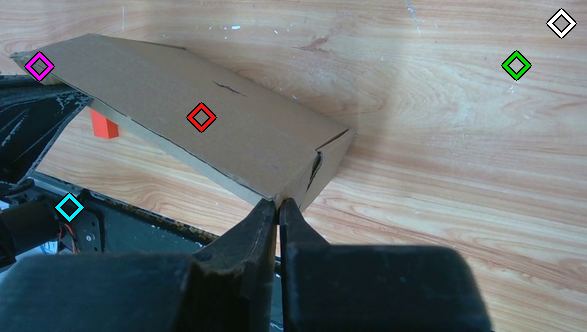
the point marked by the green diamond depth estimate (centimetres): 19.0
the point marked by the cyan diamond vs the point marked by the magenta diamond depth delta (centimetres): 23.6
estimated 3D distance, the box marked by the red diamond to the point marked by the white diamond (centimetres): 22.0
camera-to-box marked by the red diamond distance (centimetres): 16.2
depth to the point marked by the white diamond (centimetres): 17.7
